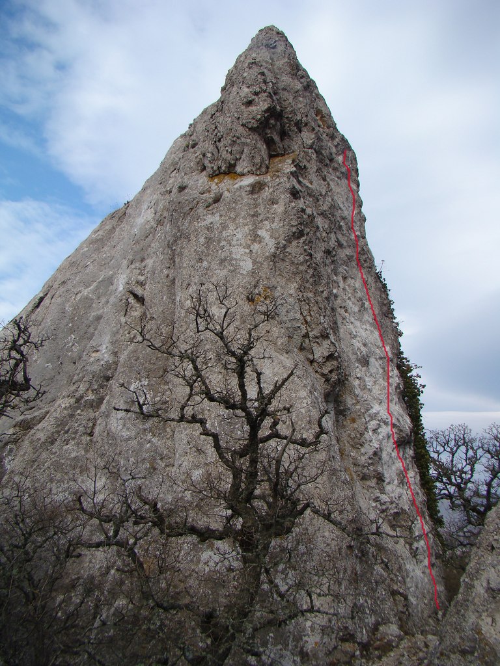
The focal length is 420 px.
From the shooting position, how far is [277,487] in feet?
17.7

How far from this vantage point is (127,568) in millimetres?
7086

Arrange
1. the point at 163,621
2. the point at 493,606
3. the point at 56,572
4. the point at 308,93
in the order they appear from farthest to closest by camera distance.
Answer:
1. the point at 308,93
2. the point at 56,572
3. the point at 163,621
4. the point at 493,606

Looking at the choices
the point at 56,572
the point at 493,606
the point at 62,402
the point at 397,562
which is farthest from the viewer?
the point at 62,402

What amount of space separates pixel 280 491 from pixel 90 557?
4928 millimetres

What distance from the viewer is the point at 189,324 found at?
10594 millimetres

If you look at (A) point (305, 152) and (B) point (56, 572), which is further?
(A) point (305, 152)

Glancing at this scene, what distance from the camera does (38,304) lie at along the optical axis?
18.3 meters

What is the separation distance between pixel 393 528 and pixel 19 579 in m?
7.38

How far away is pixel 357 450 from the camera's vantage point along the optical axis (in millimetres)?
10320

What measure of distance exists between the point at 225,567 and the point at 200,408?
3.63 m

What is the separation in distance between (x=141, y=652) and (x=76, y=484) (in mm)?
3927

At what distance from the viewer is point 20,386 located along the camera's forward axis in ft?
34.3

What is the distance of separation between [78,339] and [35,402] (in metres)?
2.44

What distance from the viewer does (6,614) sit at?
5.94m

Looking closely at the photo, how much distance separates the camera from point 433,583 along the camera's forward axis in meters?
9.27

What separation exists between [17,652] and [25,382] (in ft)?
19.5

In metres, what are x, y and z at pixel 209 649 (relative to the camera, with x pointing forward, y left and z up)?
(5.19, 0.51, -3.95)

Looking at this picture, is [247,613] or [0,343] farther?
[0,343]

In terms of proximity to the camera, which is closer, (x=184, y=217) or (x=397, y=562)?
(x=397, y=562)

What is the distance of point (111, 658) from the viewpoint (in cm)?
596

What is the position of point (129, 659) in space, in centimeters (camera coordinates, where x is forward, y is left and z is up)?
(555, 160, -436)

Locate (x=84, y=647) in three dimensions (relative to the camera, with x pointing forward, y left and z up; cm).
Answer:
(570, 226, -430)
